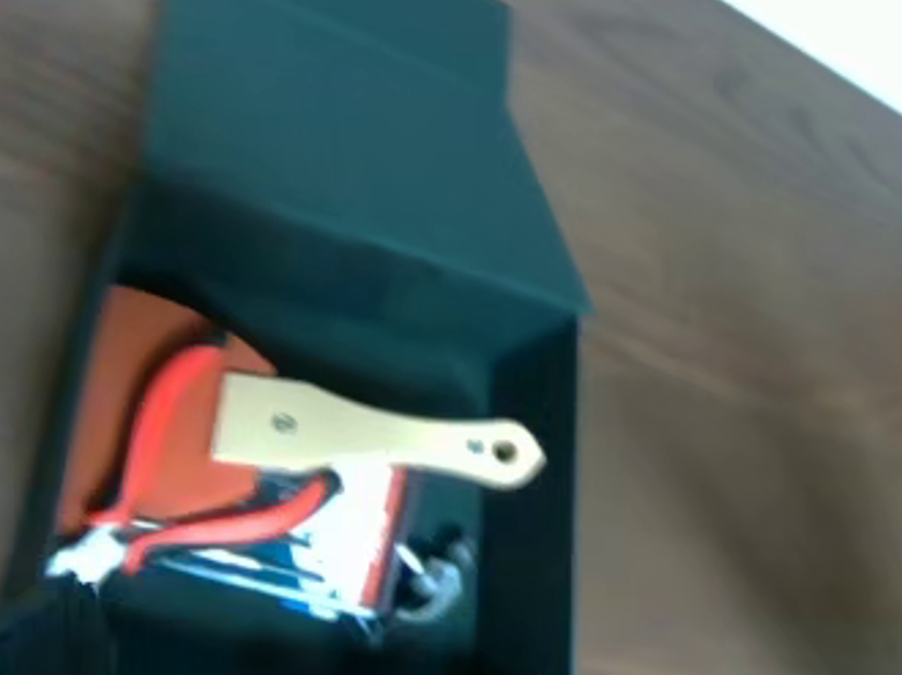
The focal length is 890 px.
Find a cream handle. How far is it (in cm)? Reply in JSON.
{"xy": [293, 430], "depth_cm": 33.5}
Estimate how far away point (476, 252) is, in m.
0.387
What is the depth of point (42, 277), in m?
0.349
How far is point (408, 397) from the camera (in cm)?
42.9
